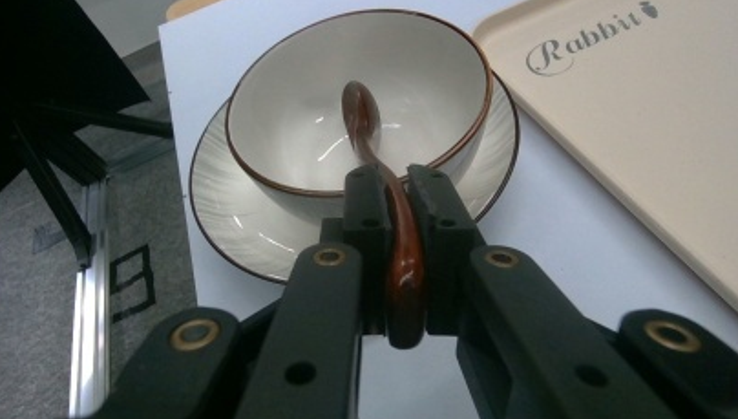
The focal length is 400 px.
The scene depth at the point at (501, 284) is 69 millimetres.
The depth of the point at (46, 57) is 1035 millimetres.
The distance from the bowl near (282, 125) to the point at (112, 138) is 1478 millimetres.
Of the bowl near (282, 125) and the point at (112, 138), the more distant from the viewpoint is the point at (112, 138).
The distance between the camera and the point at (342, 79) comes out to 219 millimetres.
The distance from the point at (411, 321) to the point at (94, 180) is 1484 millimetres.
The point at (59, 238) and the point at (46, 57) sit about 514 millimetres from each other.
